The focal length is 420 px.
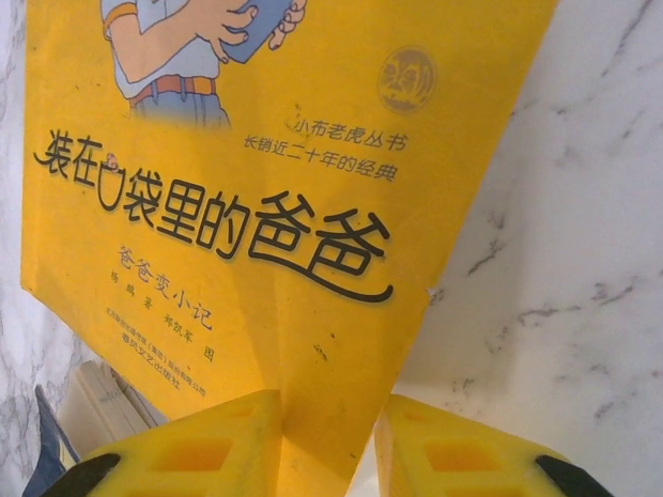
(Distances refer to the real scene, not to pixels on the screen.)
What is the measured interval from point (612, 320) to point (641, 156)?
27 millimetres

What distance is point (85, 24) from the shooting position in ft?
0.41

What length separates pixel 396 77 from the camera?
0.08 meters

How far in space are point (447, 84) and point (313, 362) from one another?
6.1cm

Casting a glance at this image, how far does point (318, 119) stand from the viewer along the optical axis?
0.09 metres

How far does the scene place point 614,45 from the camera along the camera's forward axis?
0.213 feet

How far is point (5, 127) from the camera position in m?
0.17

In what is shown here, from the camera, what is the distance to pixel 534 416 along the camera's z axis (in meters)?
0.08

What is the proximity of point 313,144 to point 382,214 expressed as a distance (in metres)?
0.02

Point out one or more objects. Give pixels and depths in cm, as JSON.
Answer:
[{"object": "yellow book", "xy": [252, 205], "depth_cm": 9.6}]

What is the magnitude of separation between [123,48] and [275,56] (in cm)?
5.6

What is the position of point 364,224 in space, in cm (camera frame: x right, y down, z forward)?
(0.6, -0.5, 8.2)

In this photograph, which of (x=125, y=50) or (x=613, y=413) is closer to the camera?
(x=613, y=413)

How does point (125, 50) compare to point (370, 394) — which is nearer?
point (370, 394)

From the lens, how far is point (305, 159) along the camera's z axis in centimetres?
8.8

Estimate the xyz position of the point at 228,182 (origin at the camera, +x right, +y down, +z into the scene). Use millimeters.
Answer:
(-24, -16, 99)

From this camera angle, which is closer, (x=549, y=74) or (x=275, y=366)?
(x=549, y=74)

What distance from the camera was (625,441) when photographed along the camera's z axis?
0.07 metres
